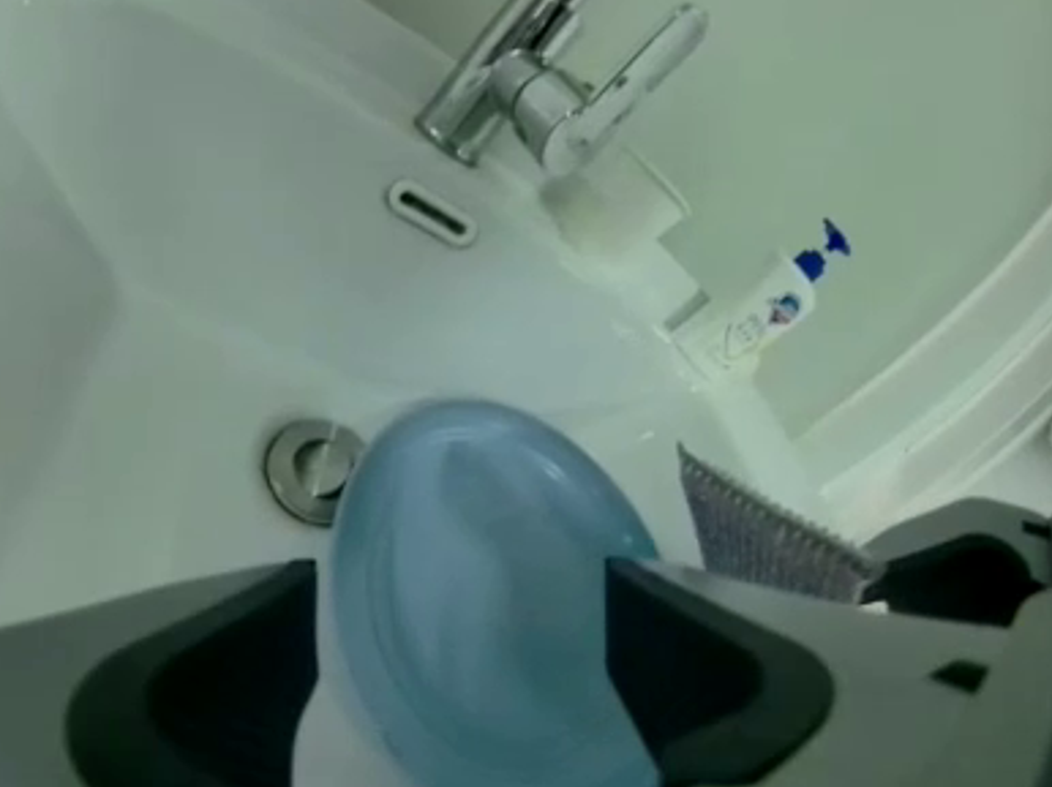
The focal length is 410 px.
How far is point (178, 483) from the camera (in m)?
0.17
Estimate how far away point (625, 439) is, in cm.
35.7
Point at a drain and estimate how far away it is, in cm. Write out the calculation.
Pixel: (312, 453)
Edge pixels: (265, 450), (343, 482)
Span in the image = √((343 − 265)² + (482 − 450)²) = 84 px
Real span ≈ 4.5 cm
Distance = focal length × real span / span in the image = 410 × 4.5 / 84 = 22.0 cm
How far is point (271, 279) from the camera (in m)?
0.21
